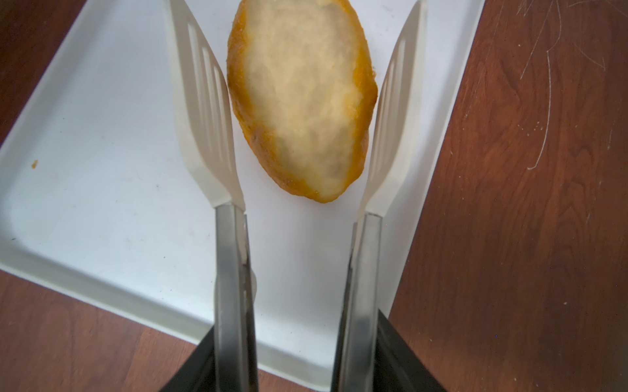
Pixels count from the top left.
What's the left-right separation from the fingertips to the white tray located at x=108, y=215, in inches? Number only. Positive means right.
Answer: -5.1
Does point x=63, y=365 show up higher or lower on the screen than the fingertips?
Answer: lower
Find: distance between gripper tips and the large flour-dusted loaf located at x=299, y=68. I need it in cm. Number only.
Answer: 10.6
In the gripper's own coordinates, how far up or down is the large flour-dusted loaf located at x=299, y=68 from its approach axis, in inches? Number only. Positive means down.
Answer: -3.5
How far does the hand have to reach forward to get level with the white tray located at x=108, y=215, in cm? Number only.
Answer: 5.9
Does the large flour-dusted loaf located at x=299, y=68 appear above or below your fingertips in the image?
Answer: above
